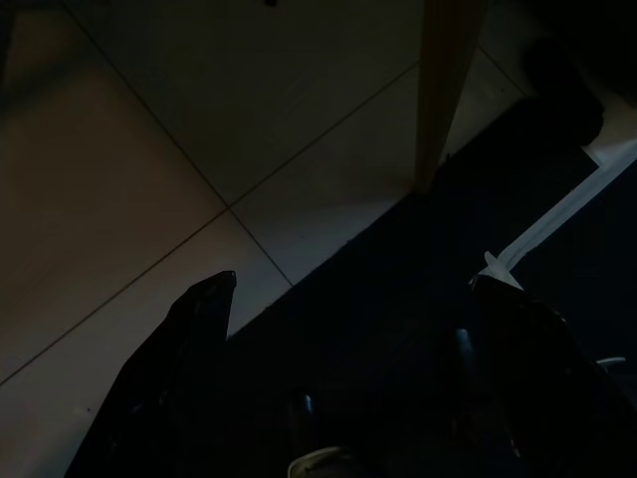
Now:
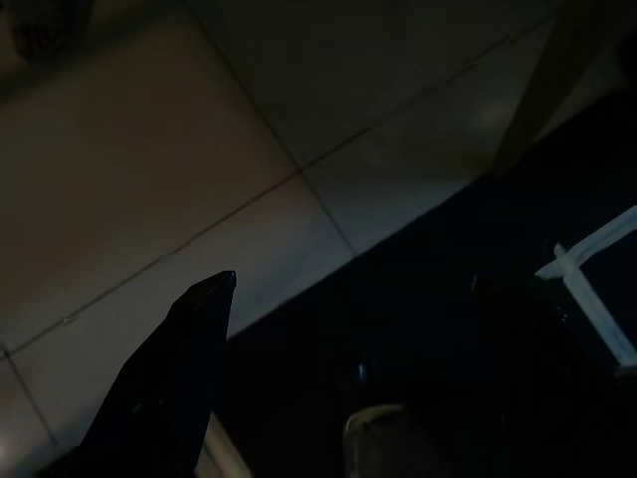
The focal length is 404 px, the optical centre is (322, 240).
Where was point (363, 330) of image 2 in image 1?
[307, 359]
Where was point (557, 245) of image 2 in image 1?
[487, 252]
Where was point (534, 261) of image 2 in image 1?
[467, 270]
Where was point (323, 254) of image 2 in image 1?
[260, 287]
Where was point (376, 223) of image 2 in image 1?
[309, 251]
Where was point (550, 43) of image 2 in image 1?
[422, 73]
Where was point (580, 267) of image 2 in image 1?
[511, 272]
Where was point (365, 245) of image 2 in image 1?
[301, 274]
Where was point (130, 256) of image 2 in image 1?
[62, 312]
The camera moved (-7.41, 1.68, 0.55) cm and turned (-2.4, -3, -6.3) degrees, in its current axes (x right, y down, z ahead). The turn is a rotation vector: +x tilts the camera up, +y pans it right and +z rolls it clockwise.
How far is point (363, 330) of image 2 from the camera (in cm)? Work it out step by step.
In image 1: (307, 359)
Lens distortion: small
Corrected for the turn = (307, 359) rotated by (2.4, 3, 6.3) degrees = (316, 340)
Parallax in x = 316 - 363 = -47 px
Pixels from centre = 316 - 322 = -6 px
Depth = (focal length · move right - pixels from centre · move ahead) / parallax = (404 · (-7.41) - (-6) · 0.55) / (-47) = (-2993.64 - (-3.3)) / (-47) = -2990.34 / (-47) = 63.6 cm
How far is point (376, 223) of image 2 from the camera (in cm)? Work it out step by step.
In image 1: (309, 251)
Lens distortion: small
Corrected for the turn = (309, 251) rotated by (2.4, 3, 6.3) degrees = (330, 234)
Parallax in x = 330 - 376 = -46 px
Pixels from centre = 330 - 322 = 8 px
Depth = (focal length · move right - pixels from centre · move ahead) / parallax = (404 · (-7.41) - 8 · 0.55) / (-46) = (-2993.64 - 4.4) / (-46) = -2998.04 / (-46) = 65.2 cm
